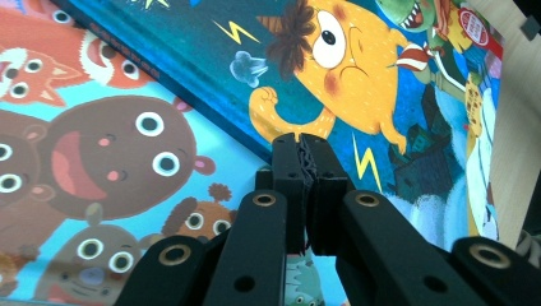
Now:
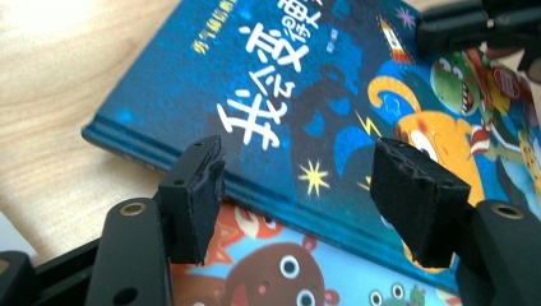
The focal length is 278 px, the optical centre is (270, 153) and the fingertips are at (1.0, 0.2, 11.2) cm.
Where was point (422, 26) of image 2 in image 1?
out of view
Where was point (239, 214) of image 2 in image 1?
[86, 56]
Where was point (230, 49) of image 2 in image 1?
out of view
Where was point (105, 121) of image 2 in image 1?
out of view
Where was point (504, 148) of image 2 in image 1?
[444, 79]
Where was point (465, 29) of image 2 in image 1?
out of view
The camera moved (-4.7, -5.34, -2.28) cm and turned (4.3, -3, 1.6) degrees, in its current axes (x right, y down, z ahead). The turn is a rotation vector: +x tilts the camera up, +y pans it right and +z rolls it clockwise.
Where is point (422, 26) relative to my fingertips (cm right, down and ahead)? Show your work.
In image 1: out of view, so can't triangulate
Estimated depth ≈ 19.6 cm
Right of the camera ≈ 10.9 cm
Down from the camera ≈ -9.1 cm
From the fingertips = (right, down, depth) - fingertips = (10.9, -9.1, 19.6) - (1.0, 0.2, 11.2) = (9.9, -9.3, 8.4) cm
Between the fingers? no
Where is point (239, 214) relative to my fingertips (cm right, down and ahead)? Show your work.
In image 1: (86, 56)
Lens distortion: small
With the camera's turn undone = (86, 56) rotated by (-4.3, 3, -1.6) degrees = (108, 86)
Shift in x = 108 - 239 = -131 px
Pixels from centre = 108 - 270 = -162 px
Depth = (focal length × move right - pixels from centre × move ahead) / shift = (278 × (-4.7) - (-162) × (-2.28)) / (-131) = (-1306.6 - 369.36) / (-131) = -1675.96 / (-131) = 12.8 cm
Right of the camera = (x - centre x) × depth / focal length = (239 - 270) × 12.8 / 278 = -1.4 cm
Down from the camera = (y - centre y) × depth / focal length = (214 - 153) × 12.8 / 278 = 2.8 cm
From the fingertips = (right, down, depth) - fingertips = (-1.4, 2.8, 12.8) - (1.0, 0.2, 11.2) = (-2.4, 2.6, 1.6) cm
Between the fingers? no
